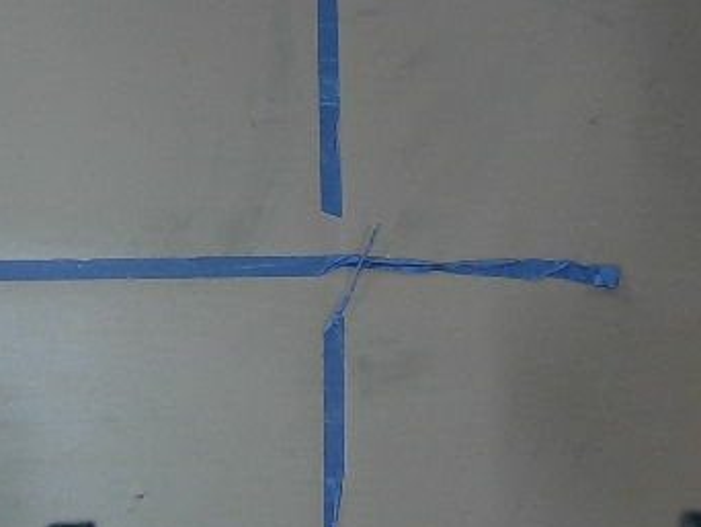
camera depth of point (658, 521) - 46.5 cm
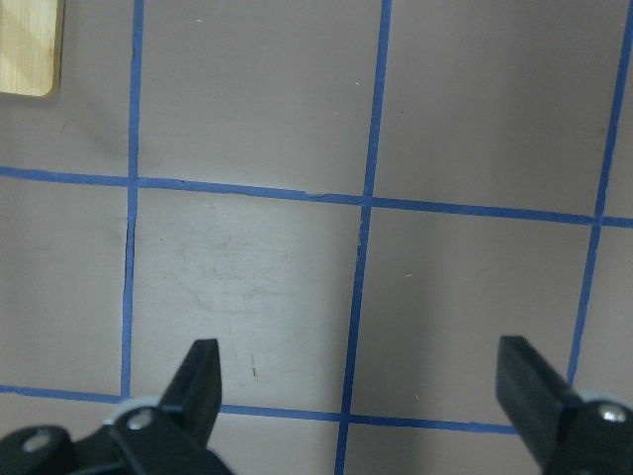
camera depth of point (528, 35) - 45.1 cm
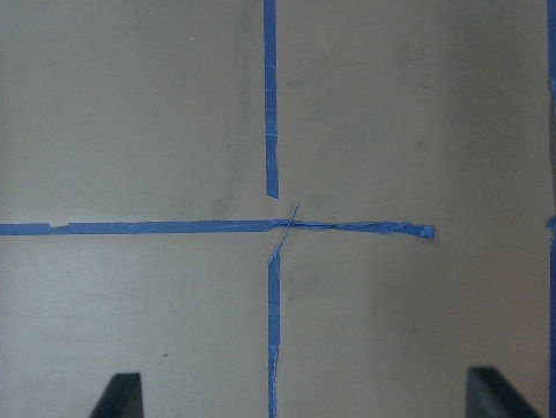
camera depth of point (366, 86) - 44.5 cm
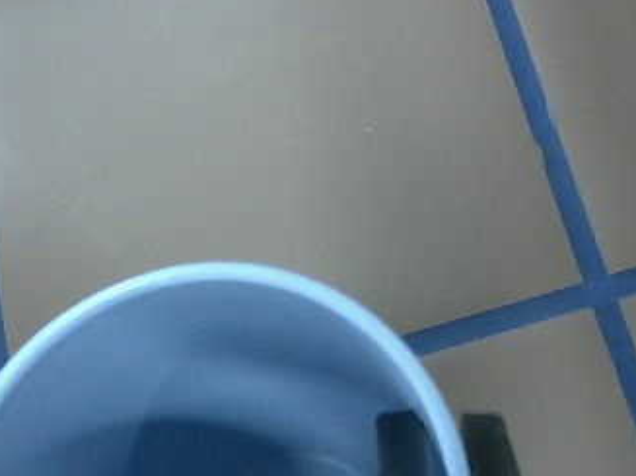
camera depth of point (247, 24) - 39.5 cm
